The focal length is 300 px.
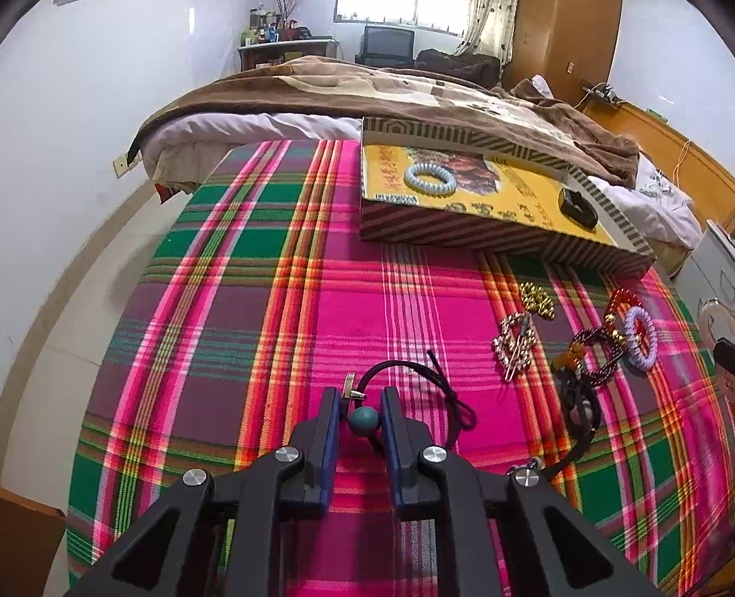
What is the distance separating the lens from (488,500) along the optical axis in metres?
0.058

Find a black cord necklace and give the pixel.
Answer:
(418, 384)

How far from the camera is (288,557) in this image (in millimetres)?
86

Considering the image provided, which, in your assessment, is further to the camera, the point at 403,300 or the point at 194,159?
the point at 194,159

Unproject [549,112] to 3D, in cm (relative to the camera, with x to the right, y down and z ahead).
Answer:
(102.4, -106.9, 124.4)

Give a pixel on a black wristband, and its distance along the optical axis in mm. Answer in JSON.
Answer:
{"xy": [578, 208], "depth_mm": 285}

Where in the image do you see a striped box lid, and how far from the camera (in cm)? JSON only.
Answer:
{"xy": [465, 228], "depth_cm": 20.8}

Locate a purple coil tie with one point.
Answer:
(640, 337)

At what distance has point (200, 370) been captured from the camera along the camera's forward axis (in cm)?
14.0

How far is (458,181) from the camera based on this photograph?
0.302 metres

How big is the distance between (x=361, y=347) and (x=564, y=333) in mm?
143

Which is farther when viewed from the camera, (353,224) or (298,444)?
(353,224)

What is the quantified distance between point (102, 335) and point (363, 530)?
3.341 feet

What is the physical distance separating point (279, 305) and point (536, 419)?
161mm

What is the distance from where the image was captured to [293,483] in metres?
0.065

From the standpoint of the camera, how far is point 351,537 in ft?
0.313

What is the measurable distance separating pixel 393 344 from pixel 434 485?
100mm

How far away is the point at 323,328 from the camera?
0.166 m

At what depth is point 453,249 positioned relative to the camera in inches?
8.87

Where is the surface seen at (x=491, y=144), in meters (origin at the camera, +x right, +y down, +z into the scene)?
(0.176, -0.220, 0.366)

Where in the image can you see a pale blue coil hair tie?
(430, 179)

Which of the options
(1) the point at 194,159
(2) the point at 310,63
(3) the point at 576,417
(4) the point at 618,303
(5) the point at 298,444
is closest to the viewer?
(5) the point at 298,444

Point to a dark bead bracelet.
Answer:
(598,356)
